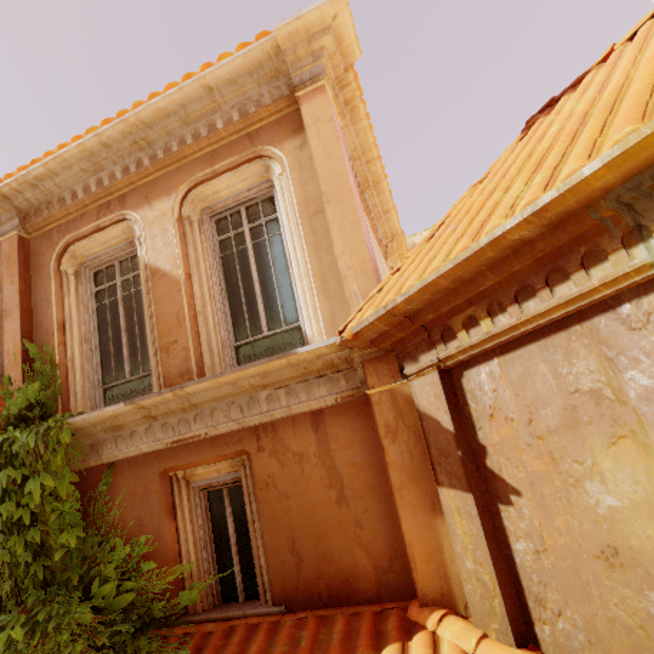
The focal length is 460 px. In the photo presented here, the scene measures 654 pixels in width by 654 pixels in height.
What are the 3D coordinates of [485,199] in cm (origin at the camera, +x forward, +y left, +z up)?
(424, -135, 107)

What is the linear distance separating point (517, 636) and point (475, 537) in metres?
0.74

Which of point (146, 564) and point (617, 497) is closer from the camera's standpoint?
point (617, 497)

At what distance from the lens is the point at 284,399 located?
5.09 metres

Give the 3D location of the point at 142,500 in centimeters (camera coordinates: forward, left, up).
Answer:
(542, 234, -220)

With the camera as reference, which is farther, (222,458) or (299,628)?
(222,458)

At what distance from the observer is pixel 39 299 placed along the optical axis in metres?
6.73

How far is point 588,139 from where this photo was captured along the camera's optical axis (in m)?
3.01

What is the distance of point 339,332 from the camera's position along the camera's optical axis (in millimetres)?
4466

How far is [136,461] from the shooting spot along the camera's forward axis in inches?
220

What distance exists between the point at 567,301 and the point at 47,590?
20.9 ft

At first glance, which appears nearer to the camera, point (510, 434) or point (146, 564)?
point (510, 434)

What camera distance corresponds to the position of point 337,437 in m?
4.96

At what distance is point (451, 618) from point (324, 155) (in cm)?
502

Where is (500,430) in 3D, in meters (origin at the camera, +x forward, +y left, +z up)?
(3.76, -1.38, -0.85)

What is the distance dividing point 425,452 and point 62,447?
4261 millimetres

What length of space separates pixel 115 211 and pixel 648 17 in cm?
657

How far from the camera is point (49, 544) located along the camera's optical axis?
5236 mm

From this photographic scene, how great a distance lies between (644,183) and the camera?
2.75 metres

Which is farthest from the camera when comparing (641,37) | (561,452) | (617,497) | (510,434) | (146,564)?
(146,564)

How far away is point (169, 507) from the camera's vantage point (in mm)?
5344

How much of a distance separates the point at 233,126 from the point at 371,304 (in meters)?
3.46

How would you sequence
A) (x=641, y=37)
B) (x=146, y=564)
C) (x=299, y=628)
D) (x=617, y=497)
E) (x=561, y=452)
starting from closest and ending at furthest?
1. (x=617, y=497)
2. (x=561, y=452)
3. (x=299, y=628)
4. (x=641, y=37)
5. (x=146, y=564)
